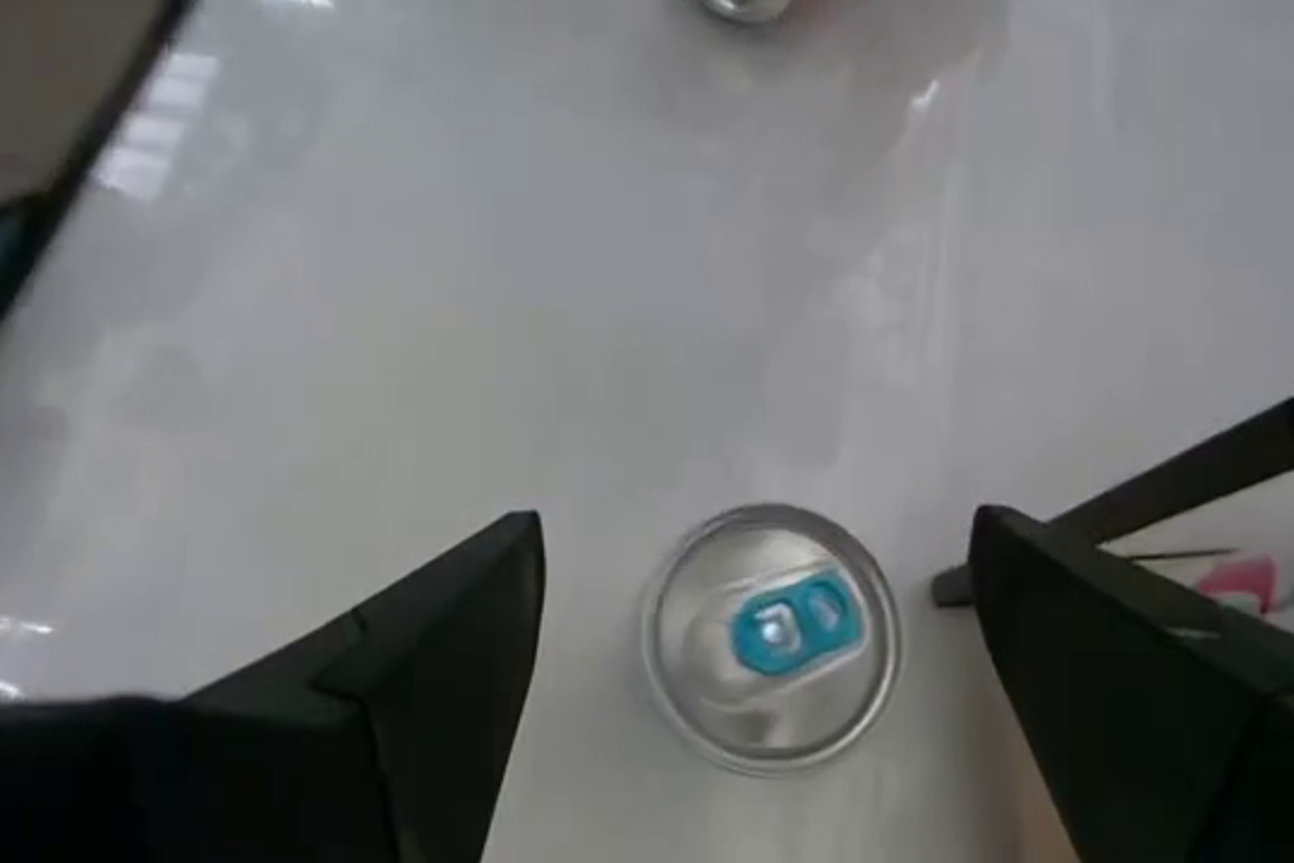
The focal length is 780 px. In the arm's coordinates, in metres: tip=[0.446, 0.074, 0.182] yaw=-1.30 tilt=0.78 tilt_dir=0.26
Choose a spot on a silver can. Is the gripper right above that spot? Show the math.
Silver can: at (784, 674)
Going straight down, the gripper lands at: (708, 697)
Gap right in the picture: about 0.010 m
Gap up in the picture: about -0.008 m (as if seen from straight overhead; perspective puts the point's pixel above the landing spot)
Picture right, in the arm's axes = (cos(yaw), sin(yaw)) = (cos(-1.30), sin(-1.30)) = (0.267, -0.964)
Picture up, in the arm's axes = (-sin(yaw), cos(yaw)) = (0.964, 0.267)
Move = gap right * picture right + gap up * picture up = 0.010 * (0.267, -0.964) + (-0.008) * (0.964, 0.267) = (-0.005, -0.012) m
Target = tip + move = (0.446, 0.074) + (-0.005, -0.012) = (0.441, 0.062) m
Length of the move = sqrt((-0.005)^2 + (-0.012)^2) = 0.013 m
Lined up (within 0.02 m)? 0.013 < 0.02, so yes
